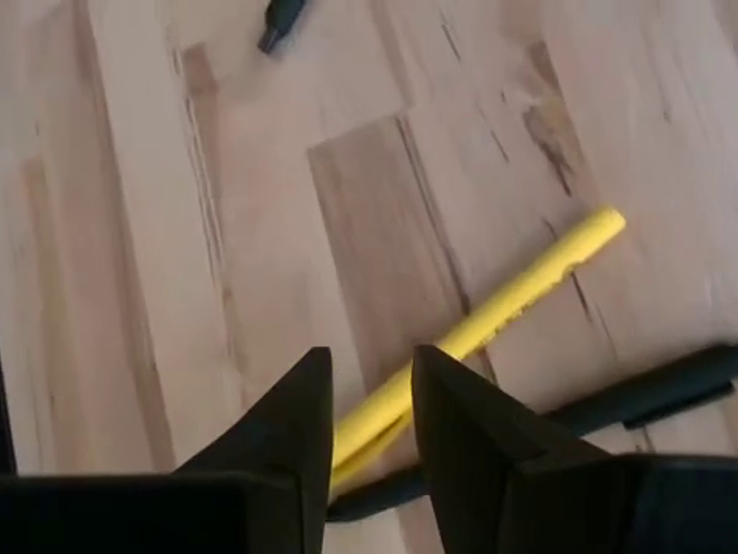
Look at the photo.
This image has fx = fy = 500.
Along the tool's pointing axis, how far past the tip is the yellow highlighter? Tell me briefly.
Estimated 43 mm.
Based on the hand-eye camera, up or down to aim at the yellow highlighter? Tell me briefly.
Looks like down.
